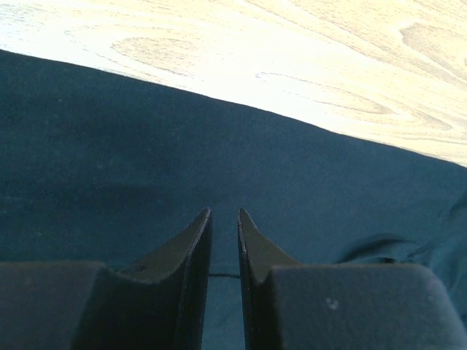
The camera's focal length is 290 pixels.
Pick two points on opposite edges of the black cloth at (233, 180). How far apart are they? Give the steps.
Actual span ≈ 12.8 cm
Edge pixels: (221, 273), (243, 105)
Span in the image = √((243 - 221)² + (273 - 105)²) = 169 px
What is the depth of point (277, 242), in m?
0.240
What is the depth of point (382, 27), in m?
0.246
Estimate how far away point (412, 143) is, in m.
0.296
